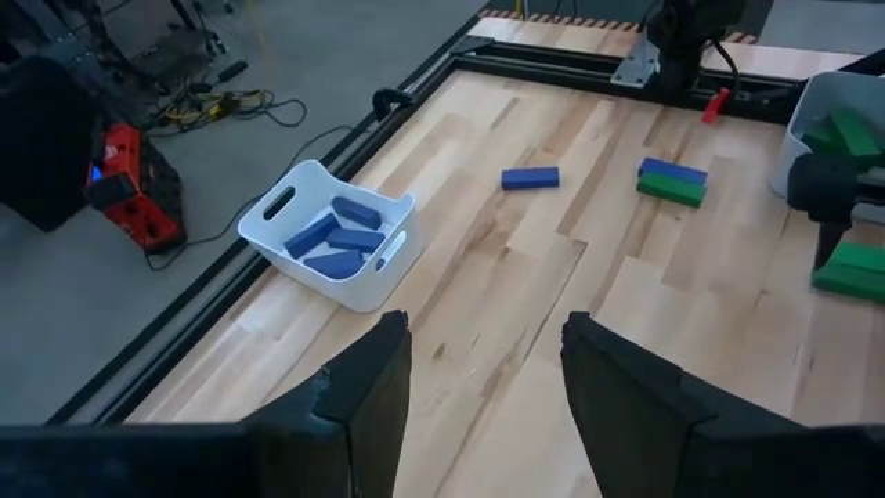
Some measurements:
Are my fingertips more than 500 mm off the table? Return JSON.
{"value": false}
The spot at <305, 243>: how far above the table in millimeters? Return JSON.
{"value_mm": 18}
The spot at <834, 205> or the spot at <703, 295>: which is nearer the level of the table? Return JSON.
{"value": "spot at <703, 295>"}
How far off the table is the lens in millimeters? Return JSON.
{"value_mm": 432}
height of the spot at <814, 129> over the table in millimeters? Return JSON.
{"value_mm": 29}
